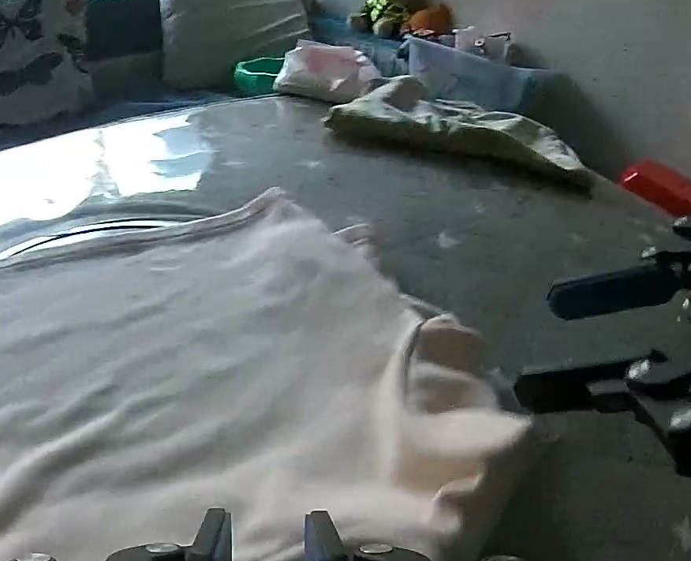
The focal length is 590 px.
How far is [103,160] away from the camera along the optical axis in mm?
507

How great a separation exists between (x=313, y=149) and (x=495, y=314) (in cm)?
28.8

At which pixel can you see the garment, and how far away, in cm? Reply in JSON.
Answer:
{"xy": [147, 379], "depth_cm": 27.5}

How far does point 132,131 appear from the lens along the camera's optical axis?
584 millimetres

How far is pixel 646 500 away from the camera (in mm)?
253

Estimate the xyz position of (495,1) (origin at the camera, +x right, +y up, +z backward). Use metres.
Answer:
(0.530, 0.964, -1.806)

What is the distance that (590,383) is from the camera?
17.4 cm

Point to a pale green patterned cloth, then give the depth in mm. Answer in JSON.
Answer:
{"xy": [462, 131], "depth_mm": 613}

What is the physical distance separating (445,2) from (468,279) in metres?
1.872

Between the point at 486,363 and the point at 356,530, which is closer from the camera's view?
the point at 356,530

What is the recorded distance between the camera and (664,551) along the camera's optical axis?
0.227m

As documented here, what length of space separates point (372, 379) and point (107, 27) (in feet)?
6.139

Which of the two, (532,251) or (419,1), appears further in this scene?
(419,1)

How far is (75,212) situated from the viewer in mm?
417

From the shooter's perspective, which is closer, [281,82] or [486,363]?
[486,363]

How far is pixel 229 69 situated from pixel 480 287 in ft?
5.752

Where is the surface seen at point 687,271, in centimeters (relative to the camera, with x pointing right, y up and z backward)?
(13.2, 0.9, -19.9)

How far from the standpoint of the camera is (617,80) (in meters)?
1.599

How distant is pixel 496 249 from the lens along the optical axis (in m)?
0.447
